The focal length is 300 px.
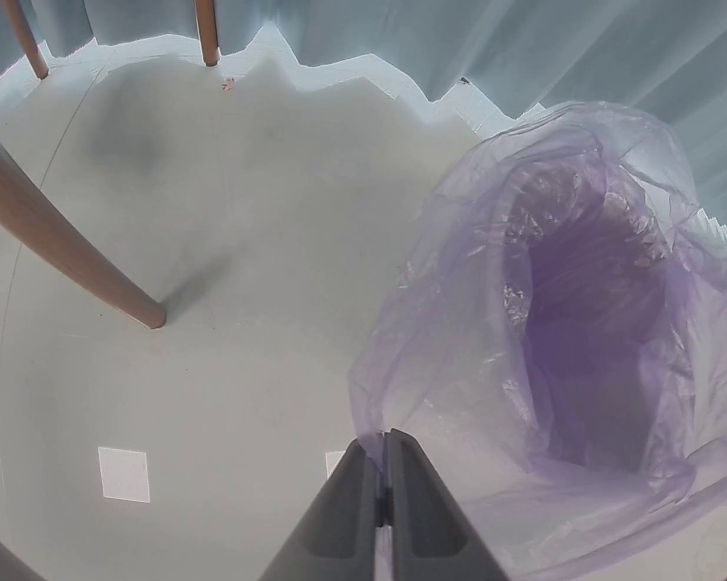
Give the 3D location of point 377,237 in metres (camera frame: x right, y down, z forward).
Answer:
(0.017, -0.068, 0.389)

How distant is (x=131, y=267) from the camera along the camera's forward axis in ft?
0.989

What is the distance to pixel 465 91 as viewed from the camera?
1.712 feet

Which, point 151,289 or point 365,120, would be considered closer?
point 151,289

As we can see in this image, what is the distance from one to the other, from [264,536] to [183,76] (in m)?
0.635

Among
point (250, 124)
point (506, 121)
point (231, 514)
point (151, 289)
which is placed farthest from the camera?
point (506, 121)

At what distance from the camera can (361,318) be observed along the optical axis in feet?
1.168

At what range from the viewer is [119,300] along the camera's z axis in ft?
0.703

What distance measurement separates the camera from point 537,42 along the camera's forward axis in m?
0.352

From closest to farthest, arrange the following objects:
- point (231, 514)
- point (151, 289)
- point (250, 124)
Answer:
point (231, 514) → point (151, 289) → point (250, 124)

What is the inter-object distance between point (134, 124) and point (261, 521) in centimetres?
53.0

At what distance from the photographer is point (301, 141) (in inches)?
15.78

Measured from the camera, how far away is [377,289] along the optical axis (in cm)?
37.0

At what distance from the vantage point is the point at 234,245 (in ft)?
1.115

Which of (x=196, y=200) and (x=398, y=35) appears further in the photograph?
(x=398, y=35)

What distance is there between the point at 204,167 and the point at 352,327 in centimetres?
28.1

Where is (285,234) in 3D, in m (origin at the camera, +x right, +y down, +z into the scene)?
(-0.094, -0.067, 0.359)

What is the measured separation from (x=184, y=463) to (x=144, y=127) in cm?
43.5

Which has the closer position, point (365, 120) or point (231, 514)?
point (231, 514)

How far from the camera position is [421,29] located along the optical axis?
369 mm

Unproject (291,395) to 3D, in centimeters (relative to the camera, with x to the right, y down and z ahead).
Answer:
(-7.7, 11.1, 31.2)

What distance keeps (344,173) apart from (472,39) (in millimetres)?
272

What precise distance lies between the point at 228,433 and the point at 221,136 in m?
0.374
